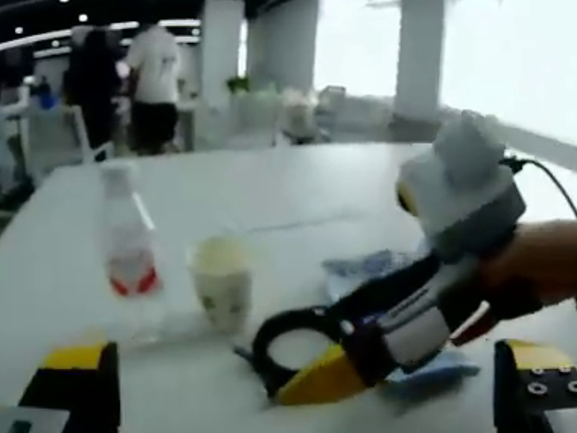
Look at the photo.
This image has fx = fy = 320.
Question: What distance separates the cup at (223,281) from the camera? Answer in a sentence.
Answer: From the viewpoint of this photo, the cup at (223,281) is 271 millimetres away.

